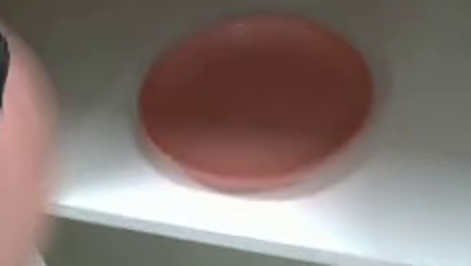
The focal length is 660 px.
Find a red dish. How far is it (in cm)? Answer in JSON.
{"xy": [252, 99], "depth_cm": 44.6}
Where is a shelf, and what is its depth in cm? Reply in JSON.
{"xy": [421, 252], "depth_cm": 36.6}
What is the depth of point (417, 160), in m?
0.408
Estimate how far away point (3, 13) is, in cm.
56.8
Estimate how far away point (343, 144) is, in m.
0.403
